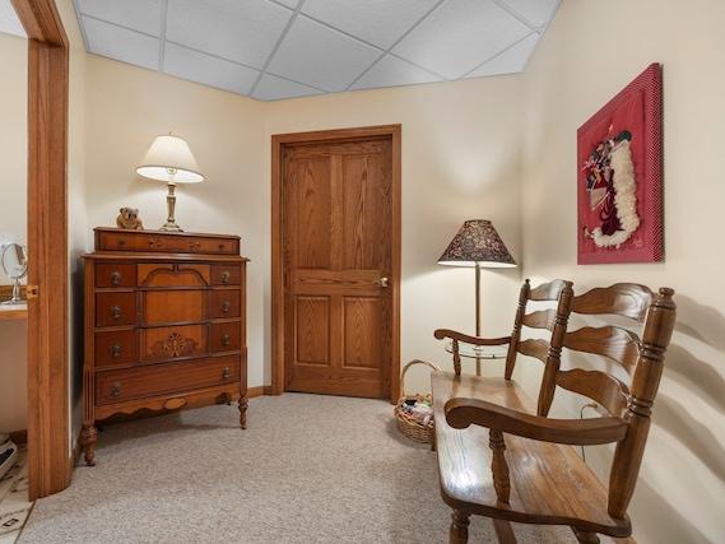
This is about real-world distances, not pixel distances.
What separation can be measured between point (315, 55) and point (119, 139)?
147 cm

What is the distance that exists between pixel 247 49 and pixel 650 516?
3011 mm

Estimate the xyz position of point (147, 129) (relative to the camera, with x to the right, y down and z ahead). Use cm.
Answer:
(-155, -102, 249)

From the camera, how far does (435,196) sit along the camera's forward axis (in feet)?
9.17

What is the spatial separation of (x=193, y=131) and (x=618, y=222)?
2760mm

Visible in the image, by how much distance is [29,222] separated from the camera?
1.58 meters

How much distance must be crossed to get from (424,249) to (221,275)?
59.8 inches

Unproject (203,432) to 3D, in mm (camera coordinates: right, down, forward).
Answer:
(-1033, 1037, 2255)

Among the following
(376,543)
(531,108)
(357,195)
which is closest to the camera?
(376,543)

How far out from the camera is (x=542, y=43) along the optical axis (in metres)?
2.20

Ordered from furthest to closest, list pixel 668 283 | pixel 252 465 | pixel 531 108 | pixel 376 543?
pixel 531 108
pixel 252 465
pixel 376 543
pixel 668 283

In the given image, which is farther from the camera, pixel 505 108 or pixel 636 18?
pixel 505 108

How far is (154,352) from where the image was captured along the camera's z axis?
198 cm

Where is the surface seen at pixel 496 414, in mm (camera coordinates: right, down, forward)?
(314, 336, 845)

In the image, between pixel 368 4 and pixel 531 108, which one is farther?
pixel 531 108

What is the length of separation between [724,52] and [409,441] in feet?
6.98

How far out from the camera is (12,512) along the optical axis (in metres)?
1.48

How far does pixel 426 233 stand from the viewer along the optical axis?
280 centimetres

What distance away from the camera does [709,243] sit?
98cm

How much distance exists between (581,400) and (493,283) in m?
1.20

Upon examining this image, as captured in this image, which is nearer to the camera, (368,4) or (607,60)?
(607,60)

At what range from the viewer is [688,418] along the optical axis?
104cm

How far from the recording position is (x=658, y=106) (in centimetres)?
115
